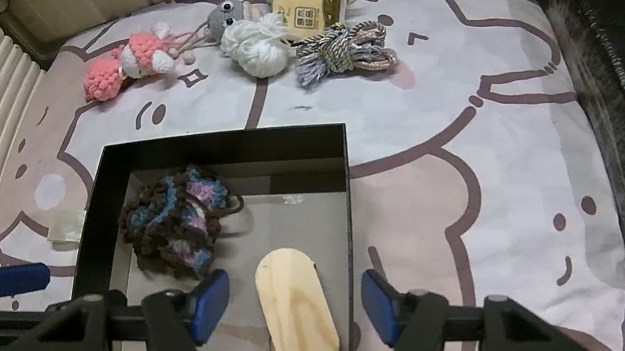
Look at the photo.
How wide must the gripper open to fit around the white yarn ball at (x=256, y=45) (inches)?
about 2.3 inches
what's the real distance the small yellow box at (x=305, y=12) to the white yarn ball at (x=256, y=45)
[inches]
about 2.5 inches
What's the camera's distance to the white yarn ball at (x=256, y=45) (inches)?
about 12.7 inches
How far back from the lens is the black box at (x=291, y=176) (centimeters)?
about 29.4 centimeters
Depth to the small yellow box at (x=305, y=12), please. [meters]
about 0.334 meters
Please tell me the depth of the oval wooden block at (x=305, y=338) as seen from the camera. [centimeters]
about 22.3 centimeters
